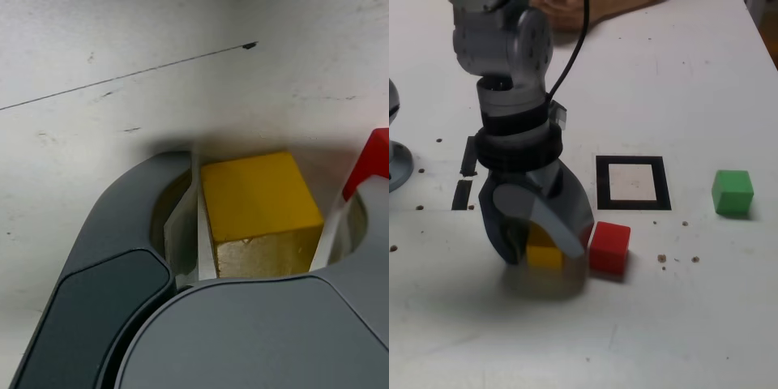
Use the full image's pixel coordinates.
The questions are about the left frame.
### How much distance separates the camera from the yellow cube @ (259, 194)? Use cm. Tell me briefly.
The estimated depth of the yellow cube @ (259, 194) from the camera is 11.7 cm.

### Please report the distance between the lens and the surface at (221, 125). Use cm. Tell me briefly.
From the viewpoint of this photo, the surface at (221, 125) is 11.9 cm away.

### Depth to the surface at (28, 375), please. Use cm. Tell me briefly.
The surface at (28, 375) lies at roughly 5.5 cm from the camera.

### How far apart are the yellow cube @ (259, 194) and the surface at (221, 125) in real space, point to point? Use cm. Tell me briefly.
From the yellow cube @ (259, 194) to the surface at (221, 125) it is 3.0 cm.

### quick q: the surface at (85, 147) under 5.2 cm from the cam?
nope

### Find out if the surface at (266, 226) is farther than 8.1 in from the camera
nope

